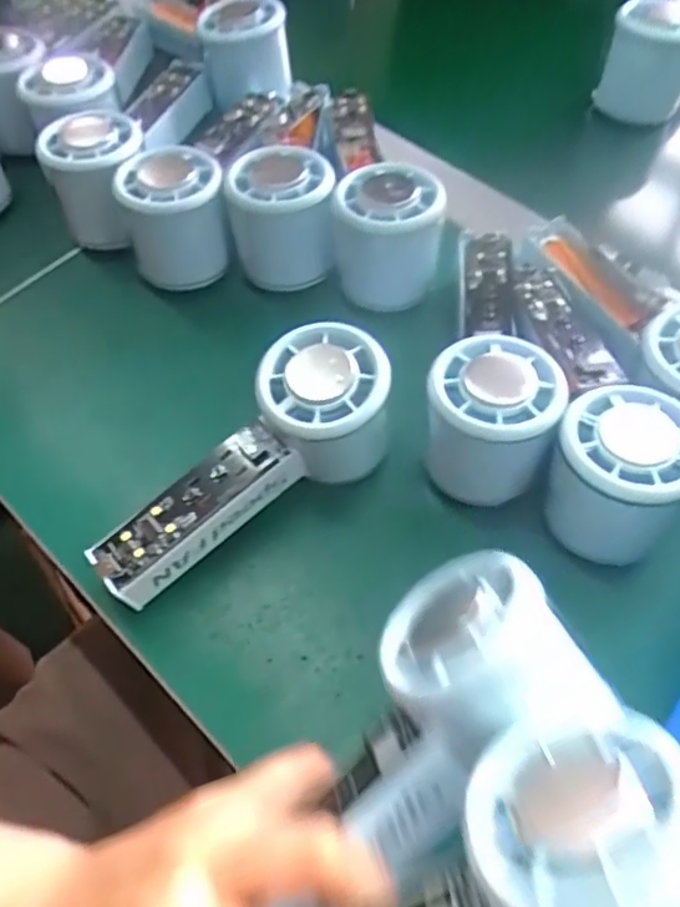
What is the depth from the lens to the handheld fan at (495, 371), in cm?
34.3
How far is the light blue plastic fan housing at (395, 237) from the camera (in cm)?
39.1
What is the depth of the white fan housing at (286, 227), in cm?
39.8
